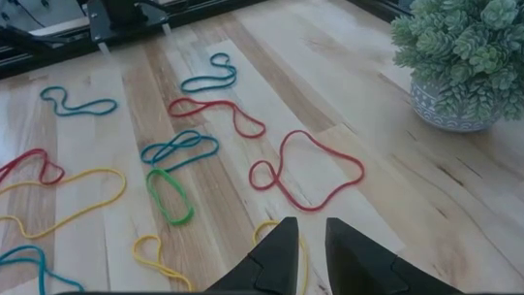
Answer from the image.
Input: Where does the spiky green plant ball at (x=501, y=48) sit, left or right, with respect to the gripper?
Output: right
Input: Quick check: fingertips to the spiky green plant ball at (x=501, y=48), along the approach axis, how far? Give it in inches.
Output: 5.7 inches
Input: Vertical misalignment, gripper frame, to the spiky green plant ball at (x=501, y=48): how much and which way? Give it in inches.
Output: up: 2.4 inches
